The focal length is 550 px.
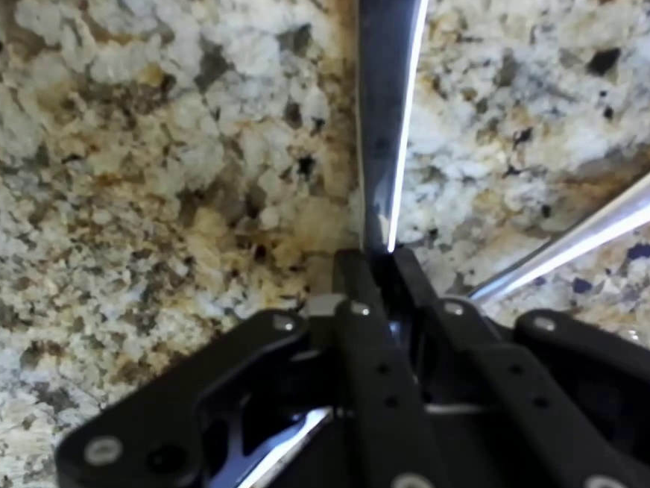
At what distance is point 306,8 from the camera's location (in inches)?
5.92

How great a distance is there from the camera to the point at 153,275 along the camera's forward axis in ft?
0.568

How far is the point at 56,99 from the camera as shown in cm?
15.5

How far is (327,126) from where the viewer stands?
16.0cm

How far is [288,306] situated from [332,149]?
0.053m

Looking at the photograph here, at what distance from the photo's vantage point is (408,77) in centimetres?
15.3

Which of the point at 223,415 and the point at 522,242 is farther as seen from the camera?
the point at 522,242

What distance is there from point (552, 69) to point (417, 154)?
0.140 ft

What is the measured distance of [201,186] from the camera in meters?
0.165

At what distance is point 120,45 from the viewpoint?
0.496 feet

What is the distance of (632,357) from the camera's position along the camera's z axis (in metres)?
0.113

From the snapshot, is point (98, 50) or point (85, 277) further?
point (85, 277)

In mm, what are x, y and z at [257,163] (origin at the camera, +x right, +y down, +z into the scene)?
(-20, -24, 163)

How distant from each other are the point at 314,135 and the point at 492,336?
7.7 centimetres

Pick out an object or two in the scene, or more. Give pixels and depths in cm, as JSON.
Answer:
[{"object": "forks", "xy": [385, 109], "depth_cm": 15.4}]

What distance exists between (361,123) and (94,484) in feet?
0.375

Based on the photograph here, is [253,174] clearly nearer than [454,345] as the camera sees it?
No

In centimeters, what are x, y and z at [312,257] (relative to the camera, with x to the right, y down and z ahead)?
(-0.4, 0.4, 17.3)
